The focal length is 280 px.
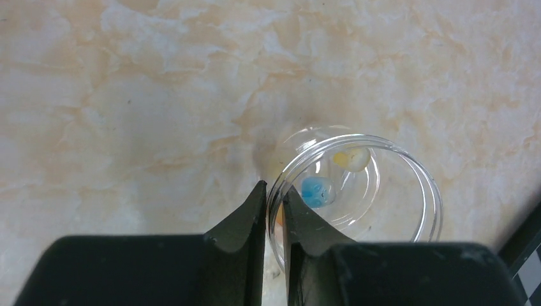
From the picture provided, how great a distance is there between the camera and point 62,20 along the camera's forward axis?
14.3 cm

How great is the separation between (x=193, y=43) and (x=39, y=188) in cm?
11.6

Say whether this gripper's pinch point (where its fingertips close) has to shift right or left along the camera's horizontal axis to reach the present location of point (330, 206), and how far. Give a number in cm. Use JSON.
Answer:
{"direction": "right", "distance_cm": 4.3}

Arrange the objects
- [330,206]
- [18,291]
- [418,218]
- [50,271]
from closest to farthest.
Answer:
1. [50,271]
2. [18,291]
3. [330,206]
4. [418,218]

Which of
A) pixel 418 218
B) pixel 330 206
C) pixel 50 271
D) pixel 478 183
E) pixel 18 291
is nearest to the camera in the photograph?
pixel 50 271

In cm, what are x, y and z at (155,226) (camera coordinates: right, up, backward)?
(-7.1, -4.4, -16.3)

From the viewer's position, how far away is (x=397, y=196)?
23.6cm

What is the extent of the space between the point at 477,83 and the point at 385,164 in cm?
14.5

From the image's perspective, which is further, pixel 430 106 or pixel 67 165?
pixel 430 106

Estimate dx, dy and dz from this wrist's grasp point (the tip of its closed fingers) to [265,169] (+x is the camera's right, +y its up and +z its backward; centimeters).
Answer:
(-0.6, 0.8, -4.0)

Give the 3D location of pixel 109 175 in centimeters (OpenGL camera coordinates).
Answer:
(-9.3, -1.3, -15.3)

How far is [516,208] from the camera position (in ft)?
1.002

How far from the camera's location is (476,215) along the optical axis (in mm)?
278

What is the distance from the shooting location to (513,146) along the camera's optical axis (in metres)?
0.302

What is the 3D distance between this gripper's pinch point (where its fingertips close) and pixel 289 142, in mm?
55

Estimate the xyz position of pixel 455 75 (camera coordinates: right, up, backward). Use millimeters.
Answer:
(174, 75, -263)

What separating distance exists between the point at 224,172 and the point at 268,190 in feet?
0.109

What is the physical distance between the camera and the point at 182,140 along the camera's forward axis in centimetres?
16.8

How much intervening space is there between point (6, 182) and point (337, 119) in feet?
0.660

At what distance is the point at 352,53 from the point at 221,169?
13.6 centimetres

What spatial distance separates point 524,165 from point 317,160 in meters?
0.276

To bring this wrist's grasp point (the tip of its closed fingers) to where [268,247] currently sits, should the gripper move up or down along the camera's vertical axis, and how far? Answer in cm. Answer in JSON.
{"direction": "down", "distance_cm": 4.6}

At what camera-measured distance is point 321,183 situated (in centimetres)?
20.5

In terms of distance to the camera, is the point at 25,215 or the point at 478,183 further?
the point at 478,183

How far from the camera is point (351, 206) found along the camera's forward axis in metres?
0.218

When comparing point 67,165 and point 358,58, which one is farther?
point 358,58

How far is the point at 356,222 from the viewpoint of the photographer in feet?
0.723
